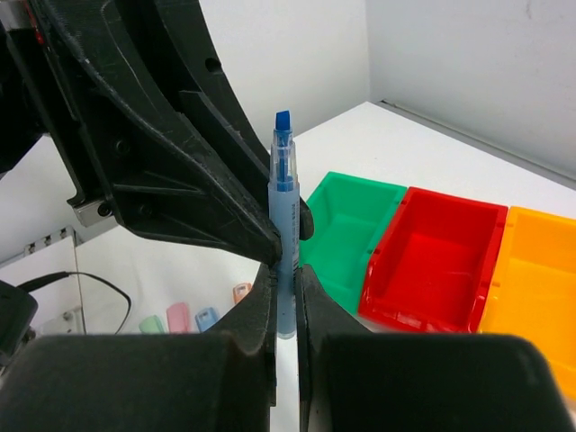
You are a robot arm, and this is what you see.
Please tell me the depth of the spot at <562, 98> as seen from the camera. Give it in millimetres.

549 millimetres

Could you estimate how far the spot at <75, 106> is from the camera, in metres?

0.130 metres

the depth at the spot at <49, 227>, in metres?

0.709 metres

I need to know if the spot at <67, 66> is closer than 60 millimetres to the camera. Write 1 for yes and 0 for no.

0

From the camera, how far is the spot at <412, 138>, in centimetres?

69.3 centimetres

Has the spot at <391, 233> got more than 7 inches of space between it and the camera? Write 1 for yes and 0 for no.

1

